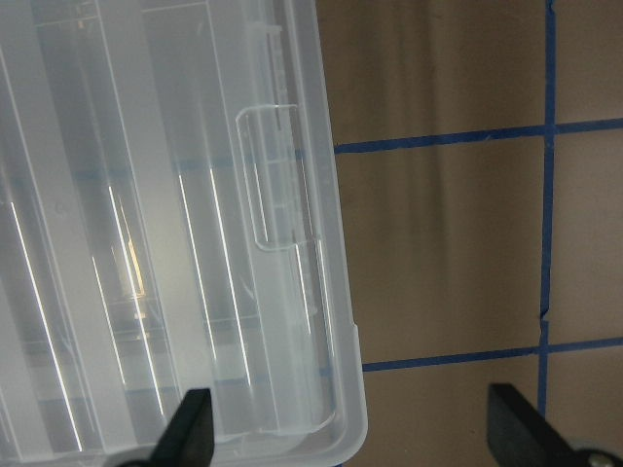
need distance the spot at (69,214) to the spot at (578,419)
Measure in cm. Looks like 58.3 centimeters.
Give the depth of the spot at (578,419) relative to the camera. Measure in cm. It's 52.9 centimeters away.
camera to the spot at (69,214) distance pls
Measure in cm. Estimated at 35.9 centimeters.
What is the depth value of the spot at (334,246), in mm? Its depth is about 291 millimeters.
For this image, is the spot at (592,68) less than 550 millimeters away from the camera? yes
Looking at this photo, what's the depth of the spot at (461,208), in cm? It's roughly 46.0 centimeters from the lens.
